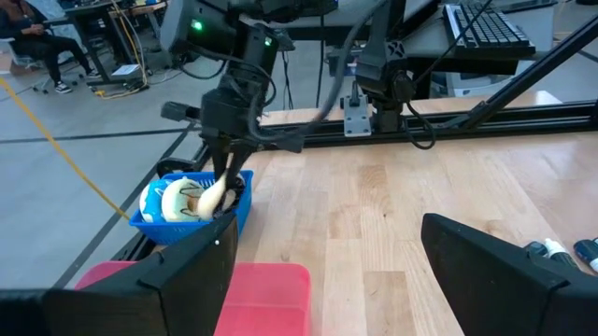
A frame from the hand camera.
Of pixel (566, 185) and pixel (124, 153), the camera is closer to pixel (566, 185).
Of pixel (127, 110) and pixel (179, 142), the camera is closer to pixel (179, 142).
Of pixel (64, 248) and pixel (381, 243), the camera is closer to pixel (381, 243).
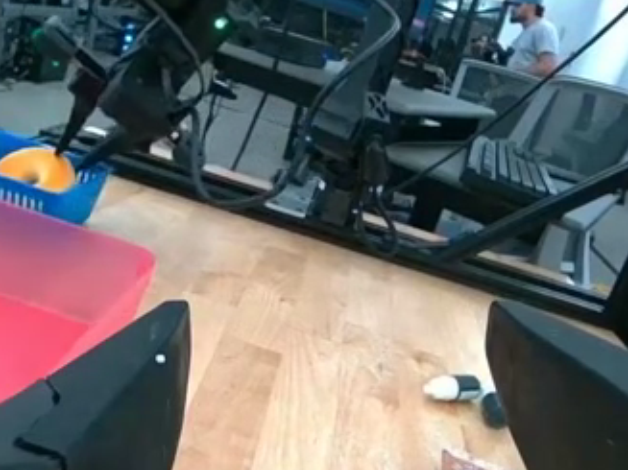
Of pixel (22, 233) and pixel (93, 423), the camera is closer to pixel (93, 423).
Of pixel (292, 457) and pixel (333, 91), the camera is closer to pixel (292, 457).
Of pixel (121, 167) and pixel (162, 64), the camera is closer to pixel (162, 64).
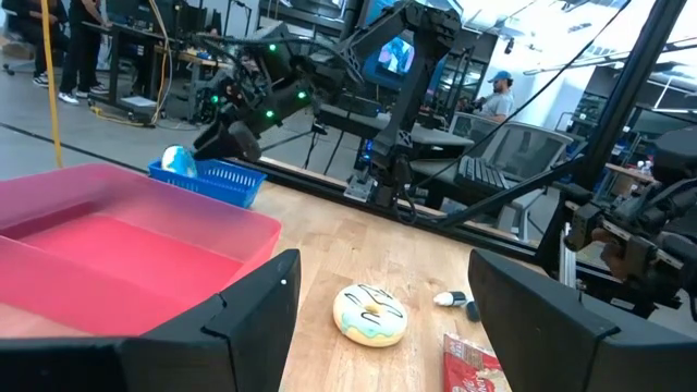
Of pixel (279, 124) and pixel (186, 131), the camera is closer to pixel (279, 124).
Of pixel (367, 196) and pixel (277, 230), the camera is closer to pixel (277, 230).
Of pixel (547, 146) and pixel (473, 272), the camera is closer to pixel (473, 272).
